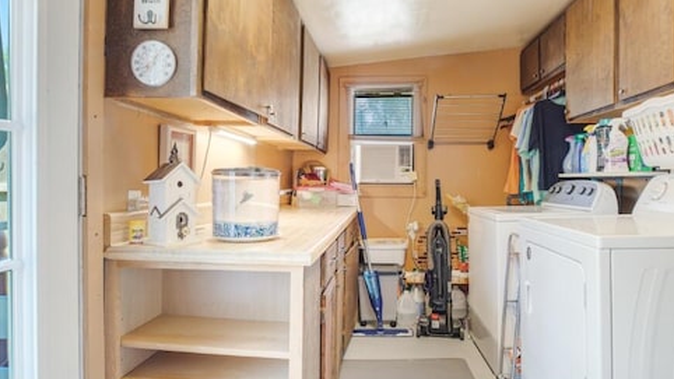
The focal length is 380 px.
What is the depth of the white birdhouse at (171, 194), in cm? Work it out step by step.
Edges: (173, 145), (178, 243)
Physical size ≈ 32.7 cm
Size in the image = √((178 − 173)² + (243 − 145)²) = 98 px
Depth = focal length × physical size / size in the image = 380 × 32.7 / 98 = 126.8 cm
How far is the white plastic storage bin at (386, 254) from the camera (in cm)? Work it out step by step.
Edges: (367, 252), (406, 252)
Physical size ≈ 31.8 cm
Size in the image = 406 − 367 = 39 px
Depth = focal length × physical size / size in the image = 380 × 31.8 / 39 = 309.8 cm
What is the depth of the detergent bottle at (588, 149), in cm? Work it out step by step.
Edges: (590, 125), (590, 173)
Physical size ≈ 30.1 cm
Size in the image = 173 − 125 = 48 px
Depth = focal length × physical size / size in the image = 380 × 30.1 / 48 = 238.3 cm
